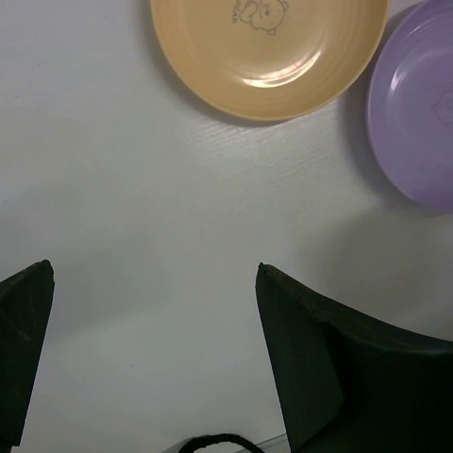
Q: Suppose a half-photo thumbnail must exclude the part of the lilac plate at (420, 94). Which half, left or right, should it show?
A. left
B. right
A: A. left
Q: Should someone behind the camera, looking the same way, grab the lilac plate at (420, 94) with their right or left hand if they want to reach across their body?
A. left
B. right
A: A. left
